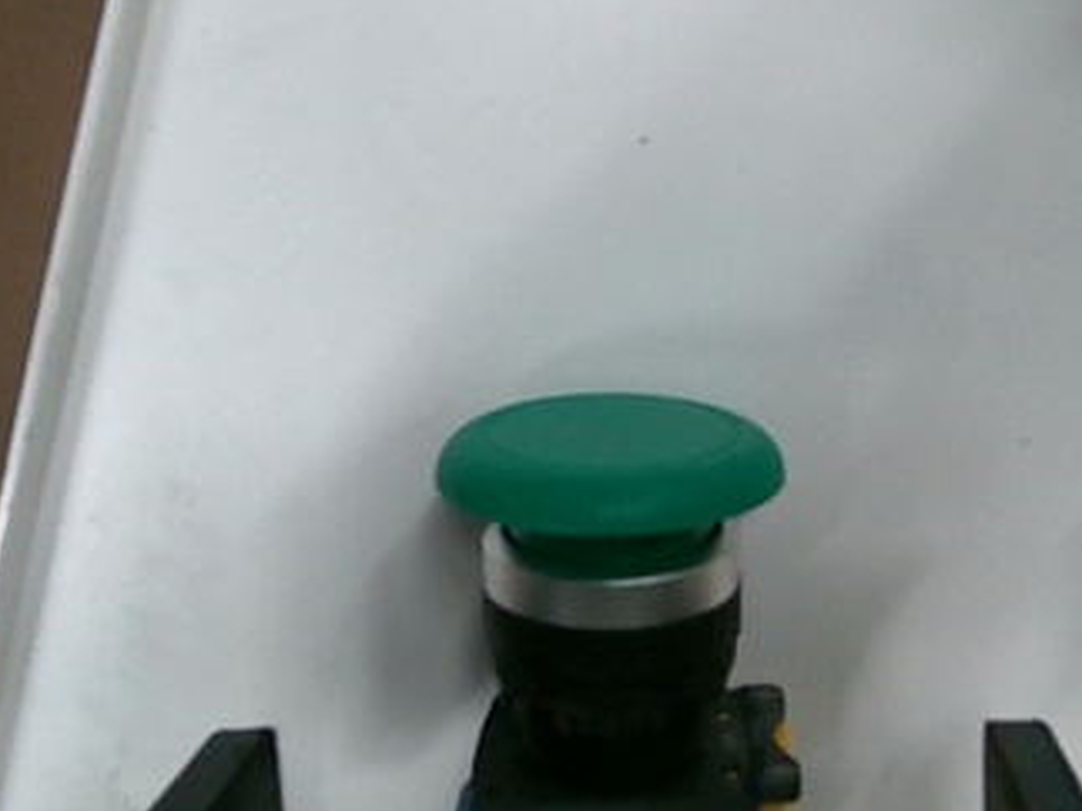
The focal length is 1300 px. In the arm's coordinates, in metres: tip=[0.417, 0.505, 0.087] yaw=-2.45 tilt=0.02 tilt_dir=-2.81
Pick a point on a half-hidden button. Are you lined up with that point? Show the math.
Half-hidden button: pixel (611, 618)
Spot straight below the gripper: (632, 758)
Gap right in the image ≈ -0.001 m
Gap up in the image ≈ 0.027 m
Image right, in the arm's axes = (cos(yaw), sin(yaw)) = (cos(-2.45), sin(-2.45)) = (-0.770, -0.638)
Image up, in the arm's axes = (-sin(yaw), cos(yaw)) = (0.638, -0.770)
Move = gap right · image right + gap up · image up = -0.001 · (-0.770, -0.638) + 0.027 · (0.638, -0.770) = (0.018, -0.020) m
New position = tip + move = (0.417, 0.505) + (0.018, -0.020) = (0.435, 0.485) m
Length of the move = √(0.018² + (-0.020)²) = 0.027 m
Lined up (within 0.02 m)? 0.027 ≥ 0.02, so no
